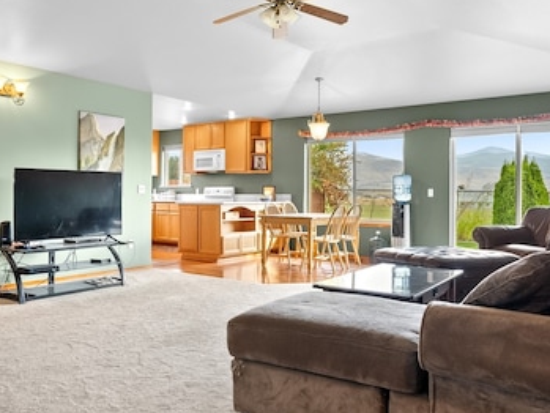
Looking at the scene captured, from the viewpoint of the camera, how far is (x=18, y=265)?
17.0 ft

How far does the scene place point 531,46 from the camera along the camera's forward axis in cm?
543

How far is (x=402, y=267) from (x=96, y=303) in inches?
111

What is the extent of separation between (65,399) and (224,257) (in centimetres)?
530

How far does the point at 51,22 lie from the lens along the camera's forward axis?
182 inches

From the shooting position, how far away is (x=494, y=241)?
18.0 feet

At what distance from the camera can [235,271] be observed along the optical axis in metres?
6.65

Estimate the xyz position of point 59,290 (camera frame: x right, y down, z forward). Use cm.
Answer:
(-227, 88, 503)

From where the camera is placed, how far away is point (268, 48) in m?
6.13

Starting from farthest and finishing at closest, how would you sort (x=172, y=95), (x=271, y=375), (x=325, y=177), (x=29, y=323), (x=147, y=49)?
(x=325, y=177) > (x=172, y=95) > (x=147, y=49) > (x=29, y=323) > (x=271, y=375)

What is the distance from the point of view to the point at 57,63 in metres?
5.48

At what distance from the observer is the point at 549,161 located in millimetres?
6732

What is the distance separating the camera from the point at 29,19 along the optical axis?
4.50 m

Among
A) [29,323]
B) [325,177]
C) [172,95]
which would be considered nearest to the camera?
[29,323]

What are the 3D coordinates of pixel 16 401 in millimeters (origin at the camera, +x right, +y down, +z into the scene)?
(-1313, 983, 2445)

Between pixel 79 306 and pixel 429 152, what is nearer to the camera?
pixel 79 306

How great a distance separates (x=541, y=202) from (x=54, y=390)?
6.39 m

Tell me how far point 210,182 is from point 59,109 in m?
4.37

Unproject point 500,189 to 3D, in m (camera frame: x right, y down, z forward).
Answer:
(3.17, -0.24, 7.07)

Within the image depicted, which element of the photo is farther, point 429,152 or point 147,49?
point 429,152

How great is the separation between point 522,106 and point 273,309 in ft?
19.5

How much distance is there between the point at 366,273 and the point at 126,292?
2.70 meters
